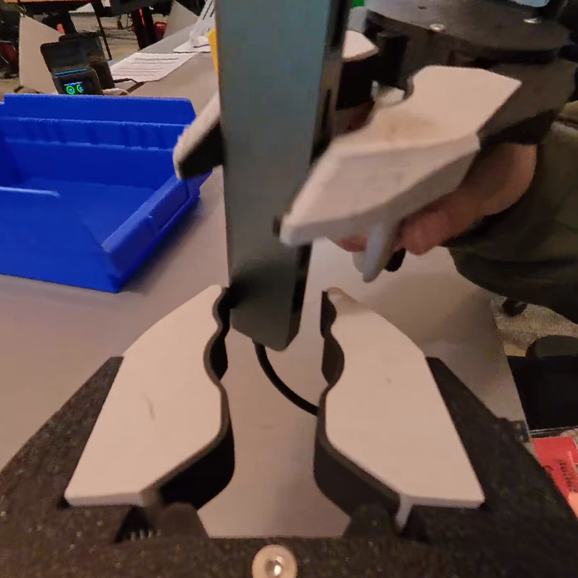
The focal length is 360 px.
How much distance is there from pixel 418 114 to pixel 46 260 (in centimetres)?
32.2

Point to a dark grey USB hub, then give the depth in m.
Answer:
[266, 53], 0.079 m

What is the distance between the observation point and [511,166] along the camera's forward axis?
16.0 cm

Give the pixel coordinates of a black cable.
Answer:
(280, 384)

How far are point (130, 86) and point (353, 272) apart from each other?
72.0 cm

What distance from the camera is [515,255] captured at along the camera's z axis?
9.10 inches

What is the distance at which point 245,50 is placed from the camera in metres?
0.080

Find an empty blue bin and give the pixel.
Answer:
[33, 188]

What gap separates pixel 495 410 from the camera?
9.02 inches

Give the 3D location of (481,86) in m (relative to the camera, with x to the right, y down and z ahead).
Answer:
(0.056, -0.058, 0.115)

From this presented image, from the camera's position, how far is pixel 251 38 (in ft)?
0.256

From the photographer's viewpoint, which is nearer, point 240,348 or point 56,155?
point 240,348

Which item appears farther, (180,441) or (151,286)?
(151,286)

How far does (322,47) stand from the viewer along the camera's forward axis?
0.074 metres

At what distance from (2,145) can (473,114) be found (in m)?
0.576

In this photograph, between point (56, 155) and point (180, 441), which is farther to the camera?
point (56, 155)

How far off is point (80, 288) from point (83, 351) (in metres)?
0.083

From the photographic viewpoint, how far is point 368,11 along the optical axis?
5.89 inches

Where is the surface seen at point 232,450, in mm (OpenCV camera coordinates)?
(-12, 35, 74)

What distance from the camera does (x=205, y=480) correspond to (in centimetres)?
6.6
